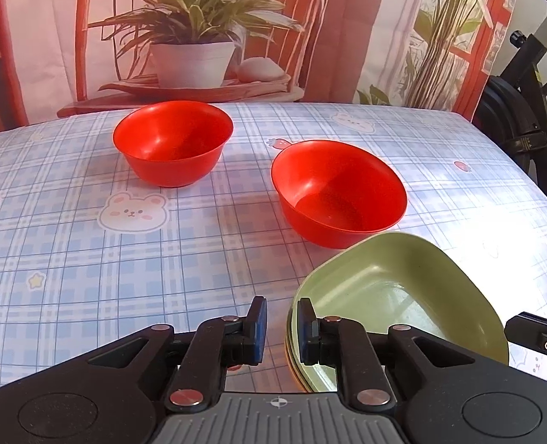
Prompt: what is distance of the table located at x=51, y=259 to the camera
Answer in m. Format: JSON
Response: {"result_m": 0.205}

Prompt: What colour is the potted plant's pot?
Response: White

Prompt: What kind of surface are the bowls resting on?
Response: A table with a checked cloth

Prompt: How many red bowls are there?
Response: There are two red bowls.

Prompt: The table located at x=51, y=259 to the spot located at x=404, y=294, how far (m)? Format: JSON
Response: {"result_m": 0.266}

